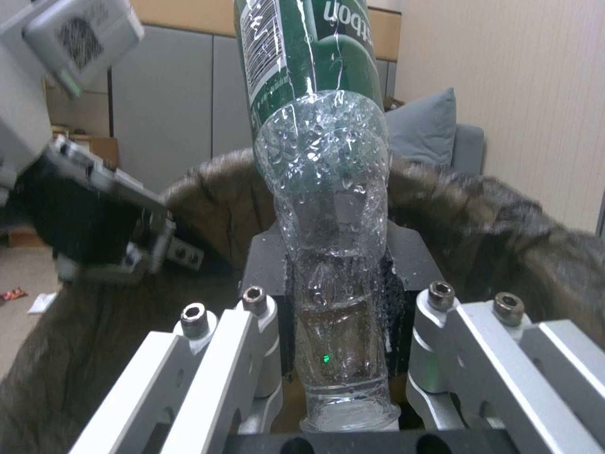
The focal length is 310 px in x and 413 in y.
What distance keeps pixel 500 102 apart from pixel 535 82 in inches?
5.09

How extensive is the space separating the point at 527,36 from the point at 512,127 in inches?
8.02

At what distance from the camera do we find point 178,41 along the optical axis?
1582 millimetres

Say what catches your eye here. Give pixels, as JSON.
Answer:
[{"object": "bottle", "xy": [322, 164]}]

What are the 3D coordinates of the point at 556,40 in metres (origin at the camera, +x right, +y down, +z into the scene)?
(0.707, -0.391, 0.846)

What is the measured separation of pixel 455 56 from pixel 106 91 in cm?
167.7

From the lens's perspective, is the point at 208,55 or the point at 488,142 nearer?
the point at 488,142

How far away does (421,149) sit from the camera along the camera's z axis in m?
1.123

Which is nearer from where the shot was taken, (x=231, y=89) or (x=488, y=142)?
(x=488, y=142)

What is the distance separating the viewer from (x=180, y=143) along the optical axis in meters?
1.669

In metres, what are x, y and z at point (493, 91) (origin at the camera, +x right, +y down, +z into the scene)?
(0.671, -0.362, 1.070)

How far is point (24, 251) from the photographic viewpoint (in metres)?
1.345

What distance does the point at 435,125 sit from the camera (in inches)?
43.78

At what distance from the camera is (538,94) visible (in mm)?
907

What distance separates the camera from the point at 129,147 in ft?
5.346

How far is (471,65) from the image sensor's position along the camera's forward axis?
1162mm

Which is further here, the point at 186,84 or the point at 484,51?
the point at 186,84

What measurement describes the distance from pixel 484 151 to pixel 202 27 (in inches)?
55.31
